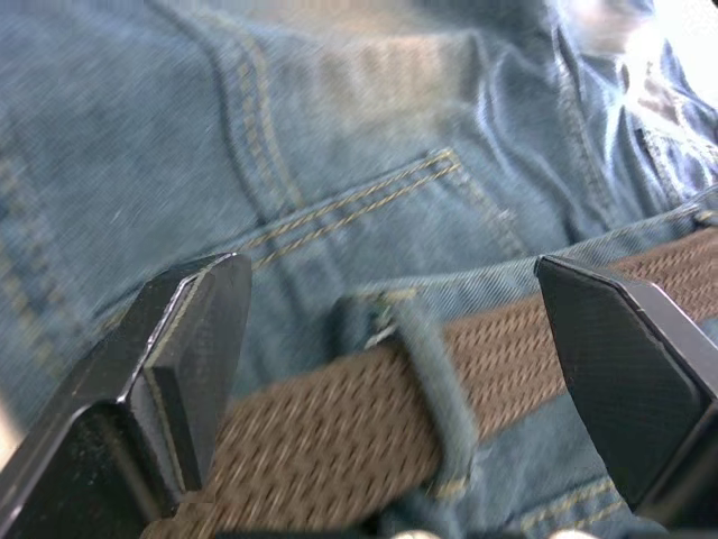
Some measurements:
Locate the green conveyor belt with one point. not visible
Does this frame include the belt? yes
